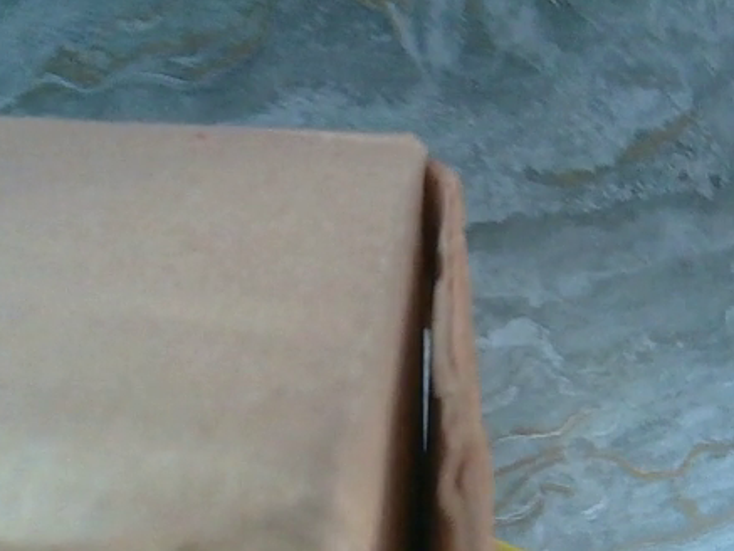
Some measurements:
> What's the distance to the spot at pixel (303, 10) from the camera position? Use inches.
about 7.1 inches
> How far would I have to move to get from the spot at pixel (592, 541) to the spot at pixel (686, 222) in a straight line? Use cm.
about 8.2 centimeters
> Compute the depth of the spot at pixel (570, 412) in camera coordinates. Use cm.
about 16.0 centimeters
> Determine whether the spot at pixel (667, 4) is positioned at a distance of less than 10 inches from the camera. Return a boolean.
true
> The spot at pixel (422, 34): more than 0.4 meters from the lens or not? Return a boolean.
false
